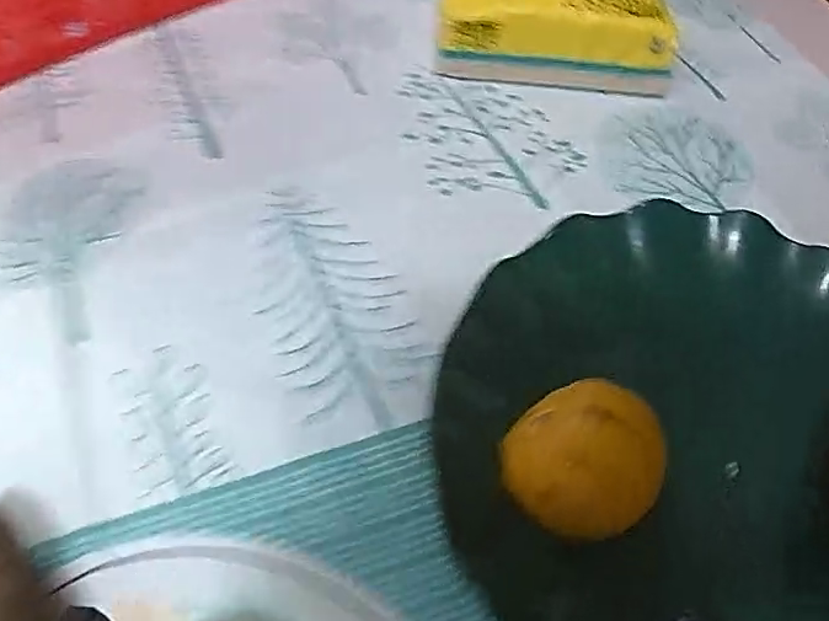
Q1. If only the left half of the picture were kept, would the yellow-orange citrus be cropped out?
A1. yes

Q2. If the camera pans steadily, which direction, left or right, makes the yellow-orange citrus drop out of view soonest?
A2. left

